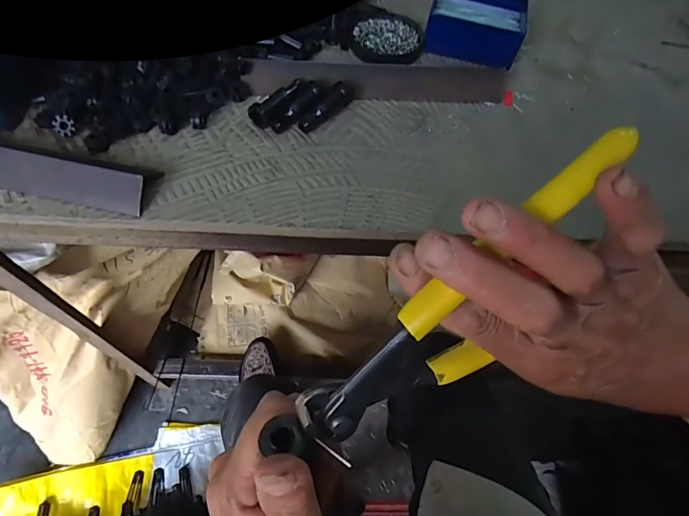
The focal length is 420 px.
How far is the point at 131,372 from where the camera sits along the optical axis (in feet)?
3.08

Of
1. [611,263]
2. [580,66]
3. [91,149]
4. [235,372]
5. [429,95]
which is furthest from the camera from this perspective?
[235,372]

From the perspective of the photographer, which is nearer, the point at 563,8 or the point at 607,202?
the point at 607,202

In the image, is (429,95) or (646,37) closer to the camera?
(429,95)

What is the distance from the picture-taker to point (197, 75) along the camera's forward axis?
441mm

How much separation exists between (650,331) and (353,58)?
43.9 centimetres

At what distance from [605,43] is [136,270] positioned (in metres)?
0.78

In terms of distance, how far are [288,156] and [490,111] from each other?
0.23m

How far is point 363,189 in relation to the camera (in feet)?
1.29

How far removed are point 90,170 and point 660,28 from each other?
0.75 meters

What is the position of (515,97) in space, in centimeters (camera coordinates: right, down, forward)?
(19.6, -18.4, 48.0)

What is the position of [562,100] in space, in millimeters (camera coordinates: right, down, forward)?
(252, -182, 485)

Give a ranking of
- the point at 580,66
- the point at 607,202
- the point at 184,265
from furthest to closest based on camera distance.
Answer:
the point at 184,265 > the point at 580,66 > the point at 607,202

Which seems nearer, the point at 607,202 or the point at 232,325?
the point at 607,202

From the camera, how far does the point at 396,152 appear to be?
422 millimetres

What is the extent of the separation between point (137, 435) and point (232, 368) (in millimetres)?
290

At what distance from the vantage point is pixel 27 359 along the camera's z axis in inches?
30.65

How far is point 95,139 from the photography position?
15.45 inches

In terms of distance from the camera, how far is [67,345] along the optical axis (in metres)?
0.78

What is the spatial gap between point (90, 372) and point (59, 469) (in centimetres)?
33.1

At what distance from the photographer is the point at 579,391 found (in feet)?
0.60

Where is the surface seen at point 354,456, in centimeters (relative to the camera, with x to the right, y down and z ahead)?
(2.4, 47.6, 101.8)

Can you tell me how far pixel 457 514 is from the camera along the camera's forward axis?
443mm
